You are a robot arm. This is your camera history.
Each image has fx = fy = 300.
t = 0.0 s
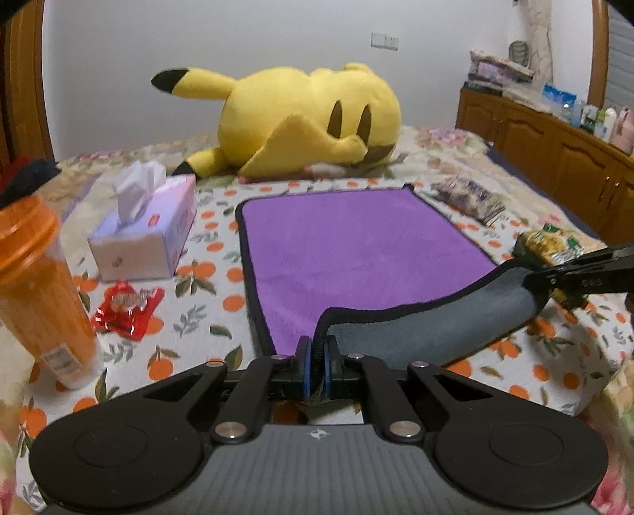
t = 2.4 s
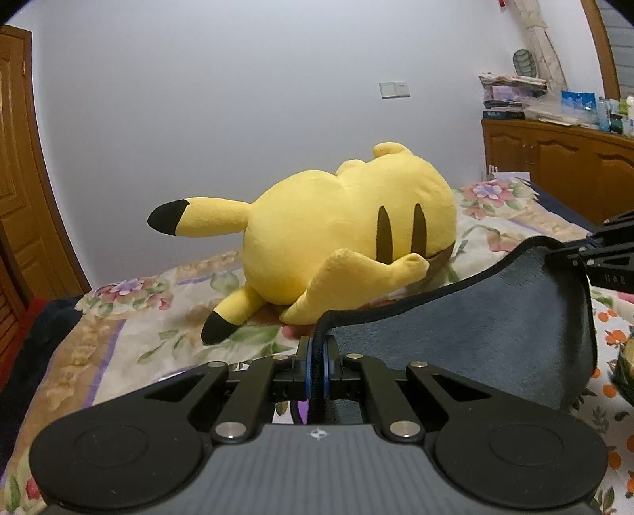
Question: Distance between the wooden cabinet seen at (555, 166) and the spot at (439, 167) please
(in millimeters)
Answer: 712

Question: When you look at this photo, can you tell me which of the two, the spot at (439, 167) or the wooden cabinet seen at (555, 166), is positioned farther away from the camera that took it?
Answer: spot at (439, 167)

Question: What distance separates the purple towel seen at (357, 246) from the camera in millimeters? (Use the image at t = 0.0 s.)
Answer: 335

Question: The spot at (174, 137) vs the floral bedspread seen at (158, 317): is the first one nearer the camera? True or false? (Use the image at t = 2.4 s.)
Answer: false

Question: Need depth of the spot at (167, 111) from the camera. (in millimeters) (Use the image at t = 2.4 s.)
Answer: 1157

